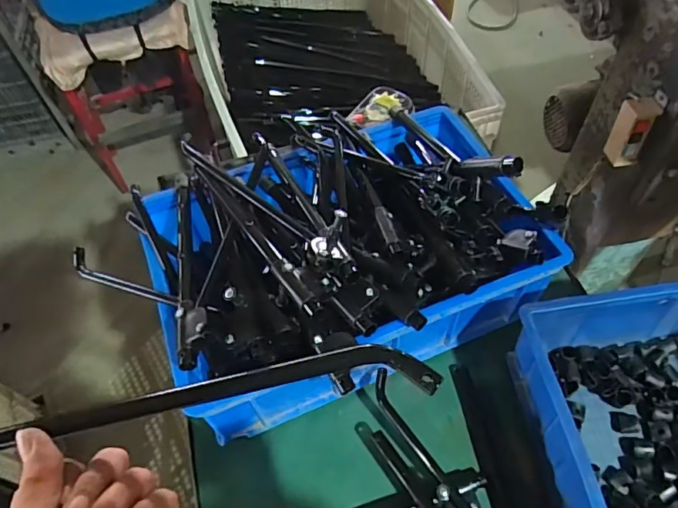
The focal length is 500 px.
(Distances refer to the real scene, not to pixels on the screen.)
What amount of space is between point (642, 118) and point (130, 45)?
1.52m

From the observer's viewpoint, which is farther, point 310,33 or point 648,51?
point 310,33

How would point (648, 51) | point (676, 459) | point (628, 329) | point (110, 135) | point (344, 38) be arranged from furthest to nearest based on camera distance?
point (344, 38) > point (110, 135) > point (648, 51) > point (628, 329) > point (676, 459)

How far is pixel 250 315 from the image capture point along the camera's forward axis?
580 mm

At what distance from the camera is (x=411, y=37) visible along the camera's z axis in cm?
181.6

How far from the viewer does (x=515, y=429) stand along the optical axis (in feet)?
2.17

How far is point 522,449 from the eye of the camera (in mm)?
646

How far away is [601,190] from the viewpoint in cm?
103.7

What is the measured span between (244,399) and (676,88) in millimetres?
800

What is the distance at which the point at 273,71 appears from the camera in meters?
2.11

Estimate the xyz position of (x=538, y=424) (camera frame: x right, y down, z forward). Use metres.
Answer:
(0.264, 0.226, 0.650)

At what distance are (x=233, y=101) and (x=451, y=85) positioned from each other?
89.0 cm

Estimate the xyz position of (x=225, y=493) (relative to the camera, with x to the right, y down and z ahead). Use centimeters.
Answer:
(-14.0, 29.9, 64.0)

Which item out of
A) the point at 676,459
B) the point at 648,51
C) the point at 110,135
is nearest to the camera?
the point at 676,459

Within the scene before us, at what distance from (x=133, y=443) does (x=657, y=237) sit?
4.718 ft

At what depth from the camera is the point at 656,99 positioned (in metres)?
0.82

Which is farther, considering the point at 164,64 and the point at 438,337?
the point at 164,64

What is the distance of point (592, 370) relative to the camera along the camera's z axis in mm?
684

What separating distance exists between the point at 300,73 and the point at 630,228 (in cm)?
152.8

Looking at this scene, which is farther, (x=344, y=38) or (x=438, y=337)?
(x=344, y=38)

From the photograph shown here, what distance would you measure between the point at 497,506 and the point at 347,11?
6.789 ft

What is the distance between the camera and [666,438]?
2.061 ft

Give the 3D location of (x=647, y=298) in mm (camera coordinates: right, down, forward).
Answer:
(403, 58, 633)
